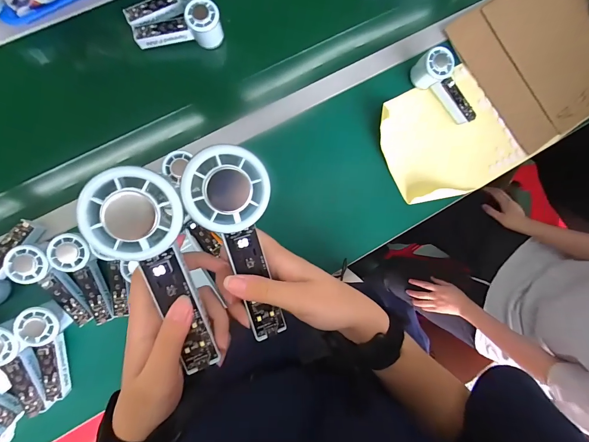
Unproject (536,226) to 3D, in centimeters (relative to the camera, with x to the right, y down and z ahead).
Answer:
(85.5, 2.1, 105.3)

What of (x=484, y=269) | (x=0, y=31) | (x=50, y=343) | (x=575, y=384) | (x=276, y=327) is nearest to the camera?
(x=276, y=327)

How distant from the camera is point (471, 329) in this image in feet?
2.57

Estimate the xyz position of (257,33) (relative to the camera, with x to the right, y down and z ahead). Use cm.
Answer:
(-8.7, -43.6, 68.6)

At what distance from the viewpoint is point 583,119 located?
618mm

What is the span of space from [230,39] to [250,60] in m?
0.06

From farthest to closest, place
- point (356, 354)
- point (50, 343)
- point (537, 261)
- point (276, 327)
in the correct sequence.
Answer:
point (537, 261) > point (50, 343) > point (356, 354) > point (276, 327)

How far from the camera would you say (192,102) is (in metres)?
0.76

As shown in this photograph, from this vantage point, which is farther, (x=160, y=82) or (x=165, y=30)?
(x=160, y=82)

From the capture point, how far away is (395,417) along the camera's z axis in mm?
245

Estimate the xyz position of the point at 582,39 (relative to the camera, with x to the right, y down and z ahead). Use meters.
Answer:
(0.627, -0.394, 0.643)

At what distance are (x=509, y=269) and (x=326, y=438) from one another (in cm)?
75.7

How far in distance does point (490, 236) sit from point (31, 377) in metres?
1.02

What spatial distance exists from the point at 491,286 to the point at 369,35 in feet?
2.32

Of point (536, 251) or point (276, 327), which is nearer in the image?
point (276, 327)

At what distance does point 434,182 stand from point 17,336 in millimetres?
732

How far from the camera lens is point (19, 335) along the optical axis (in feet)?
1.43

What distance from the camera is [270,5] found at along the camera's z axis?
2.171 feet

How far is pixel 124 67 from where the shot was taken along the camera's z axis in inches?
25.97

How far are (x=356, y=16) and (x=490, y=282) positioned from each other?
2.455 ft

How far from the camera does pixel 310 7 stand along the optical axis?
667 mm

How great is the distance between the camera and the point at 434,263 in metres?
1.06

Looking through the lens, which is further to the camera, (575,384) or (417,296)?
(417,296)
